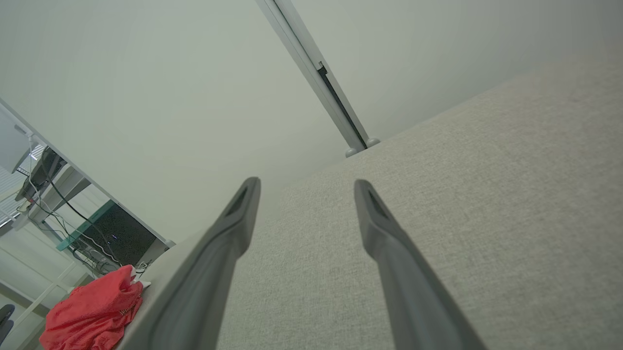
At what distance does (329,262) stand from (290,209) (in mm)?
150

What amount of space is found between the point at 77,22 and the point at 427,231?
38.99 inches

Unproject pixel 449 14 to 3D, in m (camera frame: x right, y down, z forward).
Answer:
(0.303, -0.351, 0.504)

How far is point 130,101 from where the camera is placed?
733 millimetres

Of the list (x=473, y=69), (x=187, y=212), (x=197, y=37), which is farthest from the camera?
(x=187, y=212)

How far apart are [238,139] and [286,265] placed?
55.9 cm

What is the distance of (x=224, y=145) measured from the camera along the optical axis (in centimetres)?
77.4

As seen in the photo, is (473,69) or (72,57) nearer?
(473,69)

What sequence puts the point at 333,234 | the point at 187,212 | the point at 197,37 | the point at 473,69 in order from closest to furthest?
the point at 333,234 → the point at 473,69 → the point at 197,37 → the point at 187,212

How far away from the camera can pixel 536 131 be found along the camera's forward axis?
0.758ft

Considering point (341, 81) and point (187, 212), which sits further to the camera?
point (187, 212)

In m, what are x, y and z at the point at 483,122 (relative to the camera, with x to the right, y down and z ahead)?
(0.215, -0.066, 0.293)

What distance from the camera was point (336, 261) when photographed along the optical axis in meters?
0.248

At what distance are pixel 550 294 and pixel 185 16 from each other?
796 mm

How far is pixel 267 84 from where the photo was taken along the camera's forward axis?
25.55 inches

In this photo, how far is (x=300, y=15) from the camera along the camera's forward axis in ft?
1.791

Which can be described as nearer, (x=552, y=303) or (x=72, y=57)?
(x=552, y=303)

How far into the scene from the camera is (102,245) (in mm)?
1716

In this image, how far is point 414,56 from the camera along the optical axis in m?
0.561

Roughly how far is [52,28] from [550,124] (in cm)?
114.2

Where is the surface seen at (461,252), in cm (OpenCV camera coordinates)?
(11.8, 6.1, 18.4)

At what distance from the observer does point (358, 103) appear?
0.644 metres
